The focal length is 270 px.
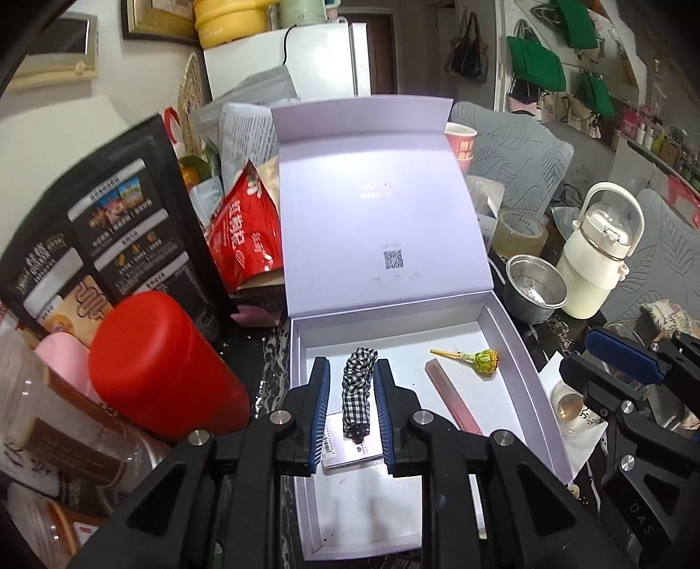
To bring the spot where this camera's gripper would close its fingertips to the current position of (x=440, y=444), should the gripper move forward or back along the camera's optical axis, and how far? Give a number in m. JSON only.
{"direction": "back", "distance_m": 0.065}

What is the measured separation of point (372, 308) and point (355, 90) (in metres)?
0.79

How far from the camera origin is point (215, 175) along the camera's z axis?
41.2cm

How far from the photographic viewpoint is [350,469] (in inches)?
8.16

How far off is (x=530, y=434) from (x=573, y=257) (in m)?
0.23

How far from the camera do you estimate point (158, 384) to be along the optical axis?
13.5 centimetres

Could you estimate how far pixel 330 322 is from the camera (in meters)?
0.27

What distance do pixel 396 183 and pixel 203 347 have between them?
0.843 feet

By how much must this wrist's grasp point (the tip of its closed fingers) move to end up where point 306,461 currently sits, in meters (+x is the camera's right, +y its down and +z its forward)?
(-0.011, 0.011, -0.067)

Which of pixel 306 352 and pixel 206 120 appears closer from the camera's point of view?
pixel 306 352

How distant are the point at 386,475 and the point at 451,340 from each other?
0.17m

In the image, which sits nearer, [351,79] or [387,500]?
[387,500]

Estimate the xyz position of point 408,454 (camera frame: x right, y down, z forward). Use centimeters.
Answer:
(1.7, 4.6, 6.7)

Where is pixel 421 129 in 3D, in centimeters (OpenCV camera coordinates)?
(9.6, -22.2, 29.7)

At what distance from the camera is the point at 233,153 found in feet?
1.19

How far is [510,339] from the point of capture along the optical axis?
0.24 meters

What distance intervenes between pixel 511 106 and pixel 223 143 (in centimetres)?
177.2

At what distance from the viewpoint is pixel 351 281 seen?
0.27m

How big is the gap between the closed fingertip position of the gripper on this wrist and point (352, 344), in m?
0.17

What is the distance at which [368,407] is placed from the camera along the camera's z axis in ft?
0.75

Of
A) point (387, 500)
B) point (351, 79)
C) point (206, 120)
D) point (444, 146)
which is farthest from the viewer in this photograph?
point (351, 79)

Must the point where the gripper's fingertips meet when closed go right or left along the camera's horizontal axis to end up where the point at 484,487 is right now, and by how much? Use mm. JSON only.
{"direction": "right", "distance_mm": 41}

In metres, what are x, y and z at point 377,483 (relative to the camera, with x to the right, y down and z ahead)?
(0.026, 0.167, 0.197)

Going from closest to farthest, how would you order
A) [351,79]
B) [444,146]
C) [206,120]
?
[444,146] → [206,120] → [351,79]

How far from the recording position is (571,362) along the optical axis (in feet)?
0.32

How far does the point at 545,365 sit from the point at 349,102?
39.0cm

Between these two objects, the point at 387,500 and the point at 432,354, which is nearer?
the point at 387,500
